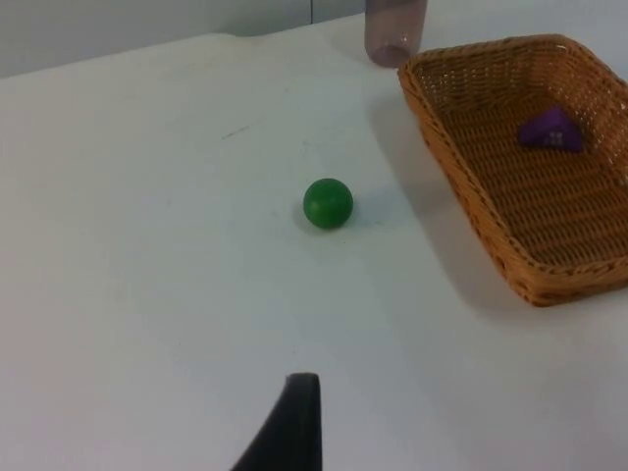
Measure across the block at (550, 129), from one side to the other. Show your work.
Actual size ~ 4.0 cm
Edge pixels: (549, 147), (553, 106)
Size in pixels = sqrt((553 - 549)**2 + (147 - 106)**2) = 41 px
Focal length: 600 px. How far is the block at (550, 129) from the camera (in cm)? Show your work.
Distance from the camera = focal length * actual size / size in pixels = 600 * 4.0 / 41 = 58.5 cm
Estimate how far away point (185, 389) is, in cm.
43.5
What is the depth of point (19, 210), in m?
0.556
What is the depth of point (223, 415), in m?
0.422
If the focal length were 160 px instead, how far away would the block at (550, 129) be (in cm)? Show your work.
Distance from the camera = focal length * actual size / size in pixels = 160 * 4.0 / 41 = 15.6 cm
